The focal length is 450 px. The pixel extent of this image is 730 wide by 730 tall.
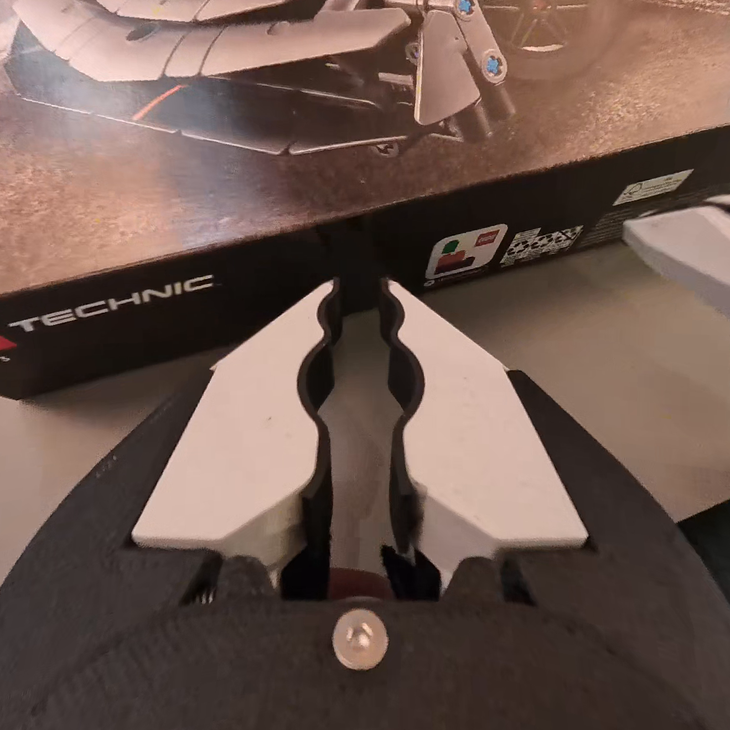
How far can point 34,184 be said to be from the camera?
12.7cm

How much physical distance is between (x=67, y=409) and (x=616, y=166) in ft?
0.727

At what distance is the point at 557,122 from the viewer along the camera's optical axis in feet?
0.464

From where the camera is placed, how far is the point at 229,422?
8.3cm

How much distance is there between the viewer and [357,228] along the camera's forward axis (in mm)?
135

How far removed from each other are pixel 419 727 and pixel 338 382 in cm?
14.2

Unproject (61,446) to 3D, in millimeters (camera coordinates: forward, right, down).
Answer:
(173, -116, 30)

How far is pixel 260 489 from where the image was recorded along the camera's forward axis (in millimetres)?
72

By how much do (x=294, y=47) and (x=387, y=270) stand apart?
3.32 inches

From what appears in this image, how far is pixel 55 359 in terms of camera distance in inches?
6.09

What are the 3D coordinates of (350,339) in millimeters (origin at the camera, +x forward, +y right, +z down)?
(190, -7, -12)

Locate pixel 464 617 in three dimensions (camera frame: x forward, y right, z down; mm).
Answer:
(54, 11, 28)

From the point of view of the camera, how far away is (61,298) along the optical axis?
0.125 meters

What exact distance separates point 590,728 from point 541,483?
0.105ft

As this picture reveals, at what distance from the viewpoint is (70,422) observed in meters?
0.176

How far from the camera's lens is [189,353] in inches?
7.19
